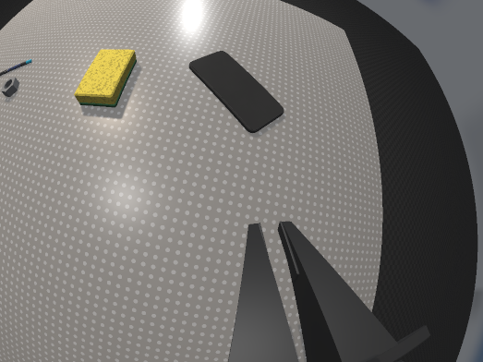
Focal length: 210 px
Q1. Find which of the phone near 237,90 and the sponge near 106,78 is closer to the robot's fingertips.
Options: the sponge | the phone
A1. the phone

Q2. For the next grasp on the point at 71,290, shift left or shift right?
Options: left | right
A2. left

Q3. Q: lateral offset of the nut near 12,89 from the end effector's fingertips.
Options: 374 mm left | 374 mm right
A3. 374 mm left

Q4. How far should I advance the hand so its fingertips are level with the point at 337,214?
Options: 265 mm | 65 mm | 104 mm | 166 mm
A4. 104 mm

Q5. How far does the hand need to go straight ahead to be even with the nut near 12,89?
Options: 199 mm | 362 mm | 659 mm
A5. 199 mm

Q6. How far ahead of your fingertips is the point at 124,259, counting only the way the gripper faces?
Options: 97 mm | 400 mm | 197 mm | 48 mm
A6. 48 mm

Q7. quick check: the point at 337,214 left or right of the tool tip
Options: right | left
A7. right

